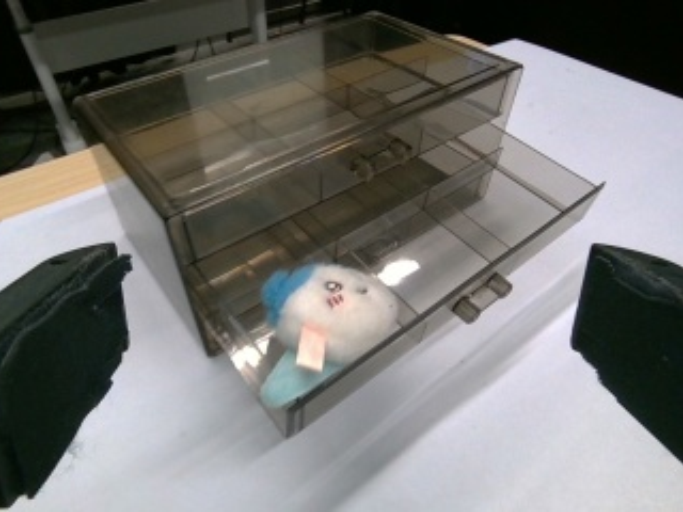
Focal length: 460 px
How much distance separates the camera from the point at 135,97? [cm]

25.6 centimeters

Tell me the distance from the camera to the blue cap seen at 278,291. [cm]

19.7 centimeters

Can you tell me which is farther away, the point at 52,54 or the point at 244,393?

the point at 52,54

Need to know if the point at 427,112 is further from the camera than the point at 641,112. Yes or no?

no

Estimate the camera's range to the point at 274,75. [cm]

29.1 centimeters

